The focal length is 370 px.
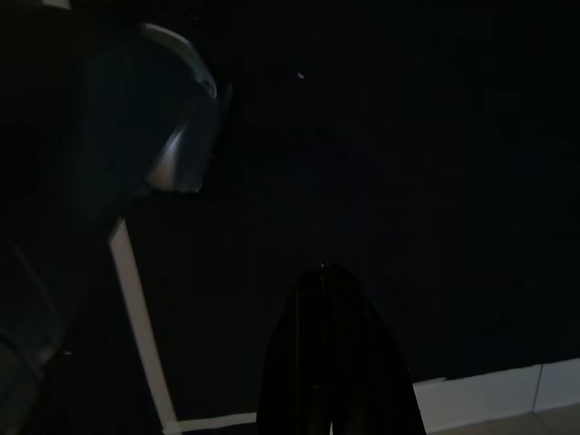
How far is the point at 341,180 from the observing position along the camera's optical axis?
55.2 centimetres

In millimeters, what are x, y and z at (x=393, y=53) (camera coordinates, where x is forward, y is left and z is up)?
(504, -142, 220)

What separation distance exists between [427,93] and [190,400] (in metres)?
0.65

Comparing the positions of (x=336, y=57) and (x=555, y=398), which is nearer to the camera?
(x=336, y=57)

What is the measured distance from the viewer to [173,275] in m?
0.58

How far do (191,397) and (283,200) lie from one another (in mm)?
399

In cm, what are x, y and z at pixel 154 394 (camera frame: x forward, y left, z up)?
(66.1, 24.7, -32.9)

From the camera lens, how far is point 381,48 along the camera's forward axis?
49.9 cm

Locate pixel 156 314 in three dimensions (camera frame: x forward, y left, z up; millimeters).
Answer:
(606, 224, -168)

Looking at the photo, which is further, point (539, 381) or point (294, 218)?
point (539, 381)

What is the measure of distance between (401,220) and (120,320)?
49.2 centimetres

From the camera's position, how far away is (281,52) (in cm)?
48.0

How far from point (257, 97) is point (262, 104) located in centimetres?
1.1

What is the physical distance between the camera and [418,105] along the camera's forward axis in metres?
0.53

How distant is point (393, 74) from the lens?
20.15 inches

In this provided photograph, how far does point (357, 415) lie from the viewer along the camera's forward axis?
0.215 feet

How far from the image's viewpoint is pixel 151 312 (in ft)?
1.99

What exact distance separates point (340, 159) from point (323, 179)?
0.04m

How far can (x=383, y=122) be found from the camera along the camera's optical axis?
0.53m

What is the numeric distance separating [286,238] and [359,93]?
0.24 m

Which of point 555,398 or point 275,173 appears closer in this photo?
point 275,173
